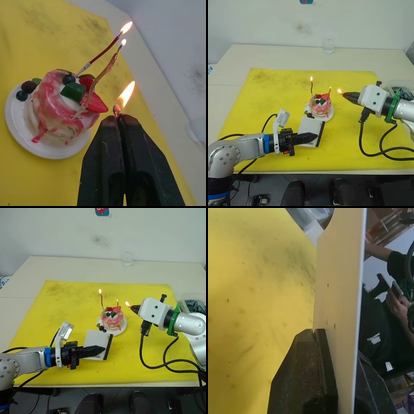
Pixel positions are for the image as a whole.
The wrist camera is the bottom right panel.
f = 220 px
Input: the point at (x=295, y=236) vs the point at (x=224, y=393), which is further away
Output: the point at (x=295, y=236)
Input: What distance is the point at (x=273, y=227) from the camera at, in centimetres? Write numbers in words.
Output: thirty-three centimetres
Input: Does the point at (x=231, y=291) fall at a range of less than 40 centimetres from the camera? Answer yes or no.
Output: yes
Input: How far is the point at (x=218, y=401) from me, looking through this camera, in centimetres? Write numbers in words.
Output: twelve centimetres
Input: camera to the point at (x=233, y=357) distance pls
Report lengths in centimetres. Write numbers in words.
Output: fifteen centimetres
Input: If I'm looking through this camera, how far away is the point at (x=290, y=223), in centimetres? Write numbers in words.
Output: forty-one centimetres
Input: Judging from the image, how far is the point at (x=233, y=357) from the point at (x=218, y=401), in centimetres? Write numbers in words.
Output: three centimetres
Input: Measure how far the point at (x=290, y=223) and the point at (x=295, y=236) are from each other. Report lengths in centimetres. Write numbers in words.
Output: four centimetres
